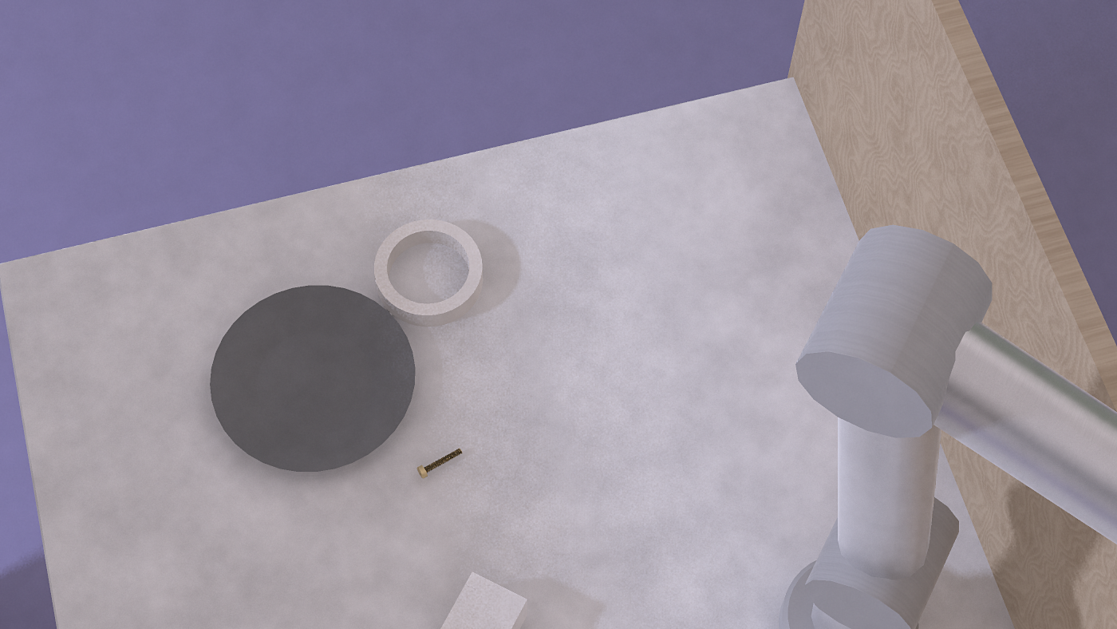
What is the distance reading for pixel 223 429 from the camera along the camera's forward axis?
162.0 centimetres

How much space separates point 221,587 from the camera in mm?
1575

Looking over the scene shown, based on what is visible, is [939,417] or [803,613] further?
[803,613]

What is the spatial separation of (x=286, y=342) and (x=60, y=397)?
208 millimetres

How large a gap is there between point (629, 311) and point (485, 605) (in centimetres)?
32.4

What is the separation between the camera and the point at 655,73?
282.4cm

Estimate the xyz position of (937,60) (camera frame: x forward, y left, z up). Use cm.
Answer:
(142.1, -29.4, 19.7)

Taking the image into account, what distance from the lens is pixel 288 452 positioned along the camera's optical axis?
63.66 inches

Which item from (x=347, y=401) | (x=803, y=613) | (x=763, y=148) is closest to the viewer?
(x=803, y=613)

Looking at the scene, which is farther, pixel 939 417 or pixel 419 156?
pixel 419 156

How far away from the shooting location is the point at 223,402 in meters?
1.634

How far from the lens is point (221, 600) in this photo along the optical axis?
1570mm

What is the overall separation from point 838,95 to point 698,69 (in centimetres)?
115.7

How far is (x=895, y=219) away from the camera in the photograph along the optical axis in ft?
5.291

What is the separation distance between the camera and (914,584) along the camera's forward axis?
4.440ft

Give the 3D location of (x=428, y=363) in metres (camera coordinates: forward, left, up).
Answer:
(1.670, 0.118, -0.045)

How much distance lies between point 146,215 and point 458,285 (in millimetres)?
1131
